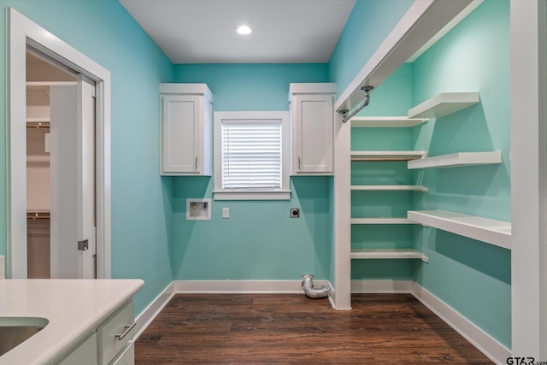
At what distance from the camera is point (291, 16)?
2.47m

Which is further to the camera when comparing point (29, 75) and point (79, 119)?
point (29, 75)

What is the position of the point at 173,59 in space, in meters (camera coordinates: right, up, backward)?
(-1.18, 1.46, -3.33)

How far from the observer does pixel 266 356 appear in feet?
7.10

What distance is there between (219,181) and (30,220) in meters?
1.90

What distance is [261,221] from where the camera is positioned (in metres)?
3.47

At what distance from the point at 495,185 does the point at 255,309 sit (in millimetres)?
2443

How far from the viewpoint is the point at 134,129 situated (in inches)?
98.7

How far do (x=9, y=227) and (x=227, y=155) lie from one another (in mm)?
2364

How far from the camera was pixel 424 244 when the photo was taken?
10.4 ft

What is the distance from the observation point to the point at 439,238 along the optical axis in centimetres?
289

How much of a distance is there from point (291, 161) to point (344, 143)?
2.25 feet

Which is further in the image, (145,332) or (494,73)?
(145,332)

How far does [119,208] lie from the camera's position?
88.3 inches

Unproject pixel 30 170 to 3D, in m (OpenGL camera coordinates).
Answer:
(-2.42, 0.12, -2.80)

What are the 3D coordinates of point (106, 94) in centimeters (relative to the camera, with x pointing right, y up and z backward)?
(-123, 65, -207)

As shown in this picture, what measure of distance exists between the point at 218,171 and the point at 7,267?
2.30 m

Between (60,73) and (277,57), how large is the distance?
7.28 ft

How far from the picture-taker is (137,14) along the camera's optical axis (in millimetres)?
2424

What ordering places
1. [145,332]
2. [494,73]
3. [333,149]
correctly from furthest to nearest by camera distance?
1. [333,149]
2. [145,332]
3. [494,73]

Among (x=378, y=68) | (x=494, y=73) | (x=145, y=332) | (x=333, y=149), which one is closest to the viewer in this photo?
(x=378, y=68)

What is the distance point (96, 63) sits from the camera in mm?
1944

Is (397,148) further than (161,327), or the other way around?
(397,148)
